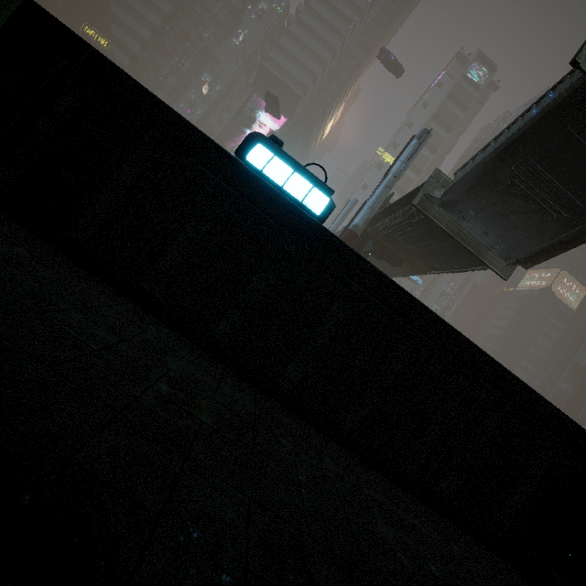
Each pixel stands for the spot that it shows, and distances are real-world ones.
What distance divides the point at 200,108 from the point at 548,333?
8826 cm

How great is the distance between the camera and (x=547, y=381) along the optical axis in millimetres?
63812

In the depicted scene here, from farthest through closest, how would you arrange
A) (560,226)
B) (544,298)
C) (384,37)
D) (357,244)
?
(544,298) > (384,37) > (357,244) > (560,226)

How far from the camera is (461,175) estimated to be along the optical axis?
40.7 ft

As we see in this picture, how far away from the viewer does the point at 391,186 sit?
717 inches

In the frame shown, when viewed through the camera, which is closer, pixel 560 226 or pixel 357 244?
pixel 560 226

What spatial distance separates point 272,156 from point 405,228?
1388cm

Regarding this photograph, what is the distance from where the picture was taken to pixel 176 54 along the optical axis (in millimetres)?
54906

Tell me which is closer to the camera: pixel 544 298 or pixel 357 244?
pixel 357 244

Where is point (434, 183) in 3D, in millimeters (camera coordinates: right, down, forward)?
(6077, -4700, 12586)

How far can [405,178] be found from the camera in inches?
2539

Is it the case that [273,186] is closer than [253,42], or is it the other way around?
[273,186]

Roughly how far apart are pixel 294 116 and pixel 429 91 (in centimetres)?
3991

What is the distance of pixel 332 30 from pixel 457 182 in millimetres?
60181

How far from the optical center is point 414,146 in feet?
60.0

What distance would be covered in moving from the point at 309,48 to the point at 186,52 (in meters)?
22.4

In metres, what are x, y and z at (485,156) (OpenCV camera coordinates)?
(7.45, -5.29, 11.32)

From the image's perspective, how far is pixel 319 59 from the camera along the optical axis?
53281mm

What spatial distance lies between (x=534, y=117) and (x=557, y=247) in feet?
17.2

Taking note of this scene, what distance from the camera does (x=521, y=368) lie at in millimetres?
66188

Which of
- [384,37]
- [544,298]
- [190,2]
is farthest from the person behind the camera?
[544,298]

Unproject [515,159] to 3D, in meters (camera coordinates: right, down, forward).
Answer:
(7.78, -4.67, 10.27)

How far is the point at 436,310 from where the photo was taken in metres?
62.9
